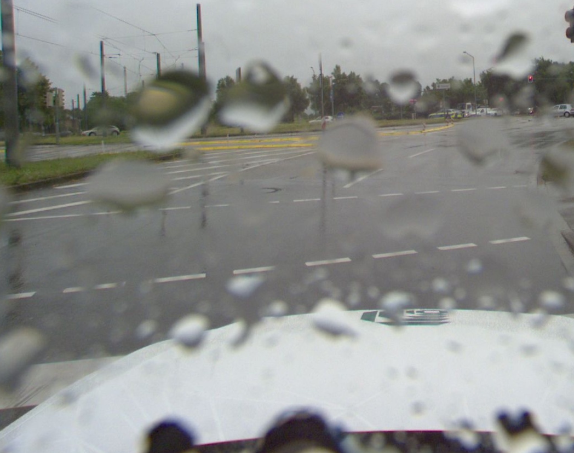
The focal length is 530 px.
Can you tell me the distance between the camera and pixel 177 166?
52.6 feet

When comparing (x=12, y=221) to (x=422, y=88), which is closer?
(x=12, y=221)

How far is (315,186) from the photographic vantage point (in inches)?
830

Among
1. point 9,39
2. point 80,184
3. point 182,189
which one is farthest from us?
point 9,39

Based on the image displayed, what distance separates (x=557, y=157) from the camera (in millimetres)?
12438

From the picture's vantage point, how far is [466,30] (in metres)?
40.0

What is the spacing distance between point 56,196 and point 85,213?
2514 millimetres

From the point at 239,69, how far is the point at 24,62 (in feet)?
193

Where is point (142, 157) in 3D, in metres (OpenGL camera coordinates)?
(-4.19, 2.20, -17.31)

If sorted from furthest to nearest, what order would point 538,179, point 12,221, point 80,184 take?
point 80,184
point 538,179
point 12,221

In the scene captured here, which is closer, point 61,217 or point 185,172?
point 61,217

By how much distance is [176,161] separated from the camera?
17595 mm

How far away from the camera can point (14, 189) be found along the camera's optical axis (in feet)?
38.6

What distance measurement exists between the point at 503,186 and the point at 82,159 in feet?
41.5

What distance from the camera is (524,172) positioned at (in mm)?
11546

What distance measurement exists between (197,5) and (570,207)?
1271 inches

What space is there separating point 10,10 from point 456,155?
3528cm

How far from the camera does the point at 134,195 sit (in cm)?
1080

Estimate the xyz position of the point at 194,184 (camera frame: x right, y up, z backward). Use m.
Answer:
(-1.82, 0.94, -11.85)

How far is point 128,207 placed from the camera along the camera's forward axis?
9401 mm

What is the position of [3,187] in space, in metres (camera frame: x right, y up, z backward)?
(-5.21, 0.88, -11.52)

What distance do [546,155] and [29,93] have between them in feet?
264

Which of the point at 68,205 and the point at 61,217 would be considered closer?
the point at 61,217
